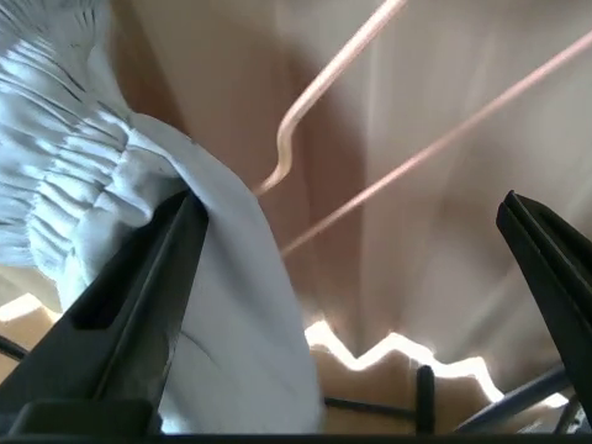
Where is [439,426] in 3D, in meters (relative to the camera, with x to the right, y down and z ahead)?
(0.349, 0.496, 0.936)

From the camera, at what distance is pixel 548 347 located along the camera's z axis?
64.1 centimetres

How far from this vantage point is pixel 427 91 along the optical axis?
320 mm

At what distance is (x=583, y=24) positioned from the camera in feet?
0.78

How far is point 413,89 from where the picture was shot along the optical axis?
325 mm

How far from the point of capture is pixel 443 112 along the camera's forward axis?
1.081 feet

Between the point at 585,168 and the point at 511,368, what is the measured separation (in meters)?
0.54

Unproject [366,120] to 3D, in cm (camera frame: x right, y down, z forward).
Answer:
(6.7, -9.5, 36.9)

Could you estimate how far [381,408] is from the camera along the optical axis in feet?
3.16

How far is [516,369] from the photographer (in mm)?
723

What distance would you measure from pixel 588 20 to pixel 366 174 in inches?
9.16

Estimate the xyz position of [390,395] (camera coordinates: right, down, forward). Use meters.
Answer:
(0.237, 0.434, 0.978)

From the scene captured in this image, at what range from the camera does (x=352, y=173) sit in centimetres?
43.3

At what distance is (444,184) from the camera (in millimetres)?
399
